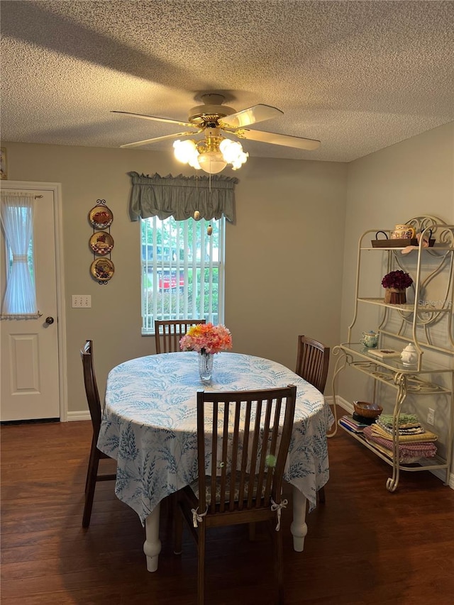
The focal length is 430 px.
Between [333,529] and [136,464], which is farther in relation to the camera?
[333,529]

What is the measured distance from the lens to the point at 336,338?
4402 millimetres

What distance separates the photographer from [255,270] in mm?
4145

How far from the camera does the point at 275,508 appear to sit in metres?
1.90

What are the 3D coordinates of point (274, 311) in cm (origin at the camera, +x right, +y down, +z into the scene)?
(46, 9, 422)

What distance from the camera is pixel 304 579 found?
2.07 metres

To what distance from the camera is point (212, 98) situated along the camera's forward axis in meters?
2.45

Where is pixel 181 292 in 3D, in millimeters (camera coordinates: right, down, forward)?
(-424, -93, 4074)

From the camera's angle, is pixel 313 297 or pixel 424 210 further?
pixel 313 297

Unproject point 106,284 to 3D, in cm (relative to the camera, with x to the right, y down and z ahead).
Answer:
(-108, -16, 389)

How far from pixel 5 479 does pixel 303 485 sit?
2.08 meters

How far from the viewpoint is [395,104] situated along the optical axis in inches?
102

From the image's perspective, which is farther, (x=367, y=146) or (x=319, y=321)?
(x=319, y=321)

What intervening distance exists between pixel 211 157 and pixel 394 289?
5.45 feet

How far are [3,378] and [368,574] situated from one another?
320cm

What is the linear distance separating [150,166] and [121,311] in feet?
4.34

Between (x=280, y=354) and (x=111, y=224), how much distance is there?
6.61 feet

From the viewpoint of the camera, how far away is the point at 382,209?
370cm

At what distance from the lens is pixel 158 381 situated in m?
2.56

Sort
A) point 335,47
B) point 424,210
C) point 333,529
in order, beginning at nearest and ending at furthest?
point 335,47 → point 333,529 → point 424,210

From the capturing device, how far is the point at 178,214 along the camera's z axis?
12.7 ft

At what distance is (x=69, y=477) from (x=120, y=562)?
3.18ft

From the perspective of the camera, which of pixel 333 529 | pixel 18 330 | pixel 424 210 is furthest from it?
pixel 18 330
